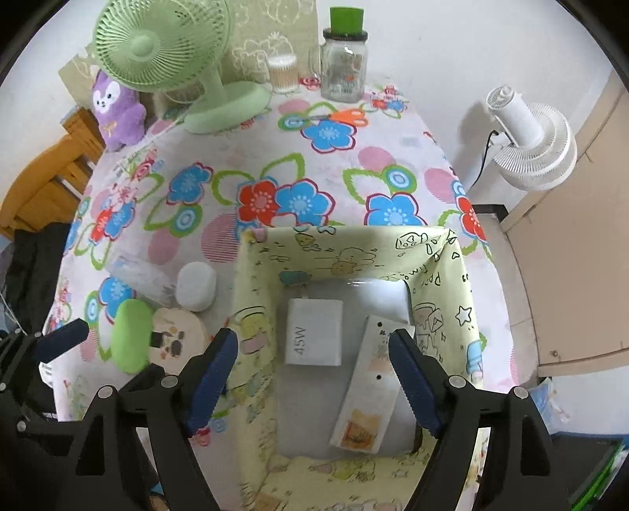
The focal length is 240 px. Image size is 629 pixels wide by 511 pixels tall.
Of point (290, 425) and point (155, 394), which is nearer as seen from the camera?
point (155, 394)

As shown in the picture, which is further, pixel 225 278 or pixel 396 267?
pixel 225 278

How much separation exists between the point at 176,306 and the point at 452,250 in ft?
0.901

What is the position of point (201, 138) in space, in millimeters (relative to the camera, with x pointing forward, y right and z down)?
(344, -194, -227)

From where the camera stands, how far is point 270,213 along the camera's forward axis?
0.279m

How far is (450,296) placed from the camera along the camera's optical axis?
15.1 centimetres

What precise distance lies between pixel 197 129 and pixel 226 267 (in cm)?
28.8

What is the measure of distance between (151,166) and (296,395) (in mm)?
425

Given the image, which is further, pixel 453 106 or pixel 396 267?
pixel 453 106

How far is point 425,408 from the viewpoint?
0.068 meters

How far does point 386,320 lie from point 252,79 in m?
0.539

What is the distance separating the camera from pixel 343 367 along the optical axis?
20.9cm

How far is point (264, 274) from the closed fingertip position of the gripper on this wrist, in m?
0.071

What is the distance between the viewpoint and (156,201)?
29.9 centimetres

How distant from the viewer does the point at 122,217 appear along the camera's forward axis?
0.971 ft

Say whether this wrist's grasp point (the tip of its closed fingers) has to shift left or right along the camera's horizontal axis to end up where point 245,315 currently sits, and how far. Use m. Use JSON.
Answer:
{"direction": "left", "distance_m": 0.042}

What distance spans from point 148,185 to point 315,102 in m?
0.324

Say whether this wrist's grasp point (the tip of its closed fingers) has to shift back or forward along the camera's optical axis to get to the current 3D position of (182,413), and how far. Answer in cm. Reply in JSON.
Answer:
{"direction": "back", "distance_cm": 7.0}

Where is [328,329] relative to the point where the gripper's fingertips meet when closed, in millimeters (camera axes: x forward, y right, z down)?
(63, 12, 12)

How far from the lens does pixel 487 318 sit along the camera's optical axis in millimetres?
222

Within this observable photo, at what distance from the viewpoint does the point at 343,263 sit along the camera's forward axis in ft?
0.616

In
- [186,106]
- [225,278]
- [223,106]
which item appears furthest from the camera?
[186,106]

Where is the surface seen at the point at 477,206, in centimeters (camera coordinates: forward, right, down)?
(102.1, 85.9, -32.7)

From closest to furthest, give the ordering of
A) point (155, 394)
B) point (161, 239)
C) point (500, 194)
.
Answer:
point (155, 394) < point (161, 239) < point (500, 194)

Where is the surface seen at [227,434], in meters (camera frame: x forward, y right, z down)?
(0.193, -0.086, 0.168)

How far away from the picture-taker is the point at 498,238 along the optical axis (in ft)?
3.407

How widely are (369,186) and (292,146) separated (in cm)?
12.9
